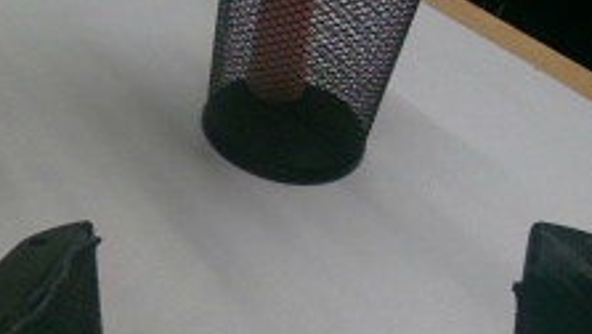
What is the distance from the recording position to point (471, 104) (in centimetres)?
36.1

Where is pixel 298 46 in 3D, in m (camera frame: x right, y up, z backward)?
(0.001, 0.045, -0.223)

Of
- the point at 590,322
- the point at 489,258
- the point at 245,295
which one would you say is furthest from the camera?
the point at 489,258

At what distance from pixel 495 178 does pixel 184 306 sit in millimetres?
182

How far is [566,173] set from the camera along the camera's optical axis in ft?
1.066

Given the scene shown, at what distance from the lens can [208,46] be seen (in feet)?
1.126

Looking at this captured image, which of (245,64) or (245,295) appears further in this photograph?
(245,64)

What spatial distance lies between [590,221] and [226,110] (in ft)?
0.619

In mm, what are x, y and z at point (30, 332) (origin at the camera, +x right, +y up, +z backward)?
(-32, -20, -65)

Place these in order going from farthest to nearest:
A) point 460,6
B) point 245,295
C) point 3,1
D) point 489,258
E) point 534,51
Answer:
point 460,6 → point 534,51 → point 3,1 → point 489,258 → point 245,295

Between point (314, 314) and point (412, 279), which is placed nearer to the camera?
point (314, 314)

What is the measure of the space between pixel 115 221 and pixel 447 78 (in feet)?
0.800

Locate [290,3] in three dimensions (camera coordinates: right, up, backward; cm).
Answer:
(-0.2, 5.8, -21.4)

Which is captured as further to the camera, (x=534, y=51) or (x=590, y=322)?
(x=534, y=51)

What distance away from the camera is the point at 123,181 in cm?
23.9

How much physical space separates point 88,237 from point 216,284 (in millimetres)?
123

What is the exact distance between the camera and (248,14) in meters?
0.224

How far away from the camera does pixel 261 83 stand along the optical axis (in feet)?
0.776

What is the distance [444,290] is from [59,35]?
0.240 metres

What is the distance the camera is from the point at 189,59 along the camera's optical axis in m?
0.326

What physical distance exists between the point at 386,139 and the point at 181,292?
0.498ft

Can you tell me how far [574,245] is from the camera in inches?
3.46

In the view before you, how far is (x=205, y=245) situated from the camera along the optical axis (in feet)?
0.729
